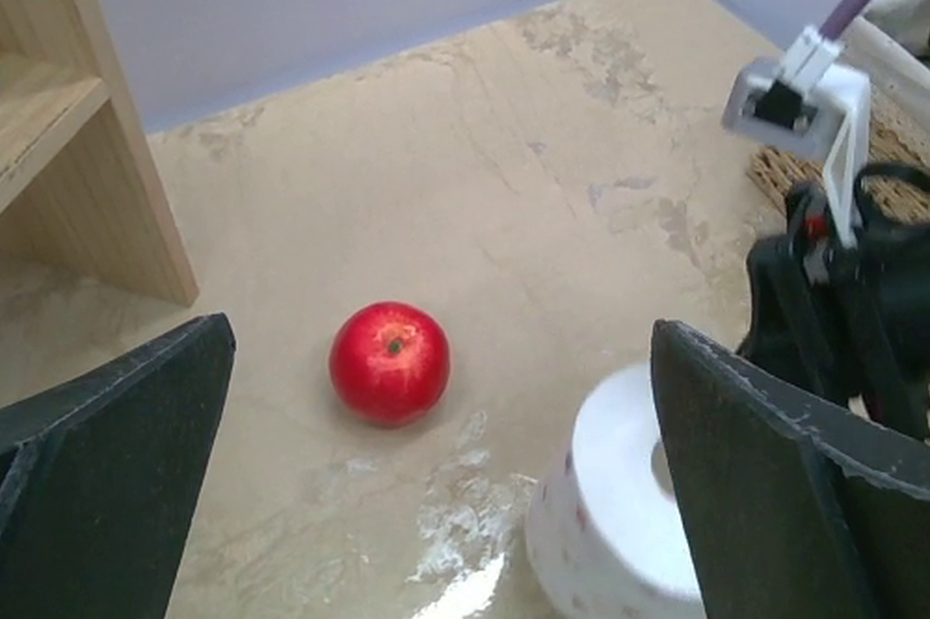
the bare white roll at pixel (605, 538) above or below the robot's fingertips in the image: below
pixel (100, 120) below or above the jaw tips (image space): above
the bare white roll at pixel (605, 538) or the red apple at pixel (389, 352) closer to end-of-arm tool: the bare white roll
